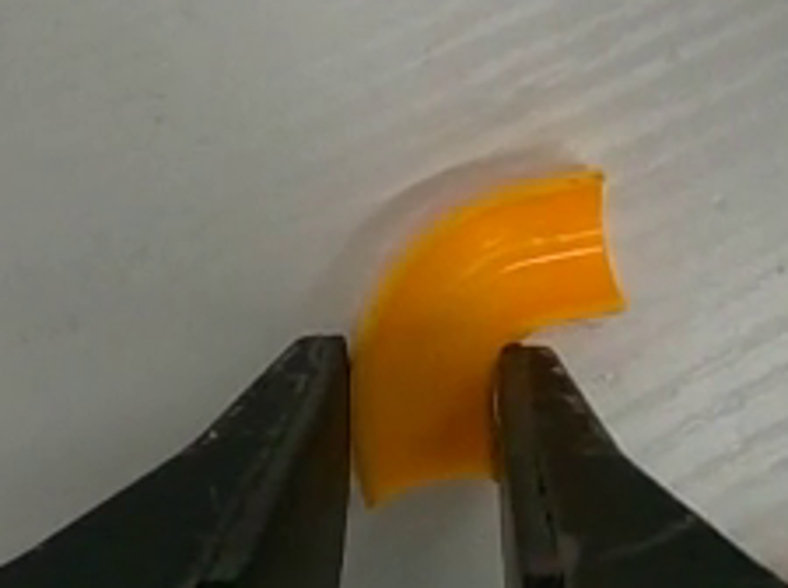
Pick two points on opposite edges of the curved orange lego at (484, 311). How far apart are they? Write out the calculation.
True size: about 4.3 cm
Opposite edges: (358, 477), (594, 168)
Size in the image = sqrt((594 - 358)^2 + (477 - 168)^2) = 389 px
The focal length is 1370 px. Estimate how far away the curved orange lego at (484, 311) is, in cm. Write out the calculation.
Depth = focal length * true size / size in the image = 1370 * 4.3 / 389 = 15.1 cm
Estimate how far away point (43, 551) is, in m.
0.090
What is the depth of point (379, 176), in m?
0.152
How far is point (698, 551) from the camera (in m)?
0.089
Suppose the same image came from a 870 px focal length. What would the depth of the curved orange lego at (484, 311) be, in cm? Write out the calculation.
Depth = focal length * true size / size in the image = 870 * 4.3 / 389 = 9.6 cm
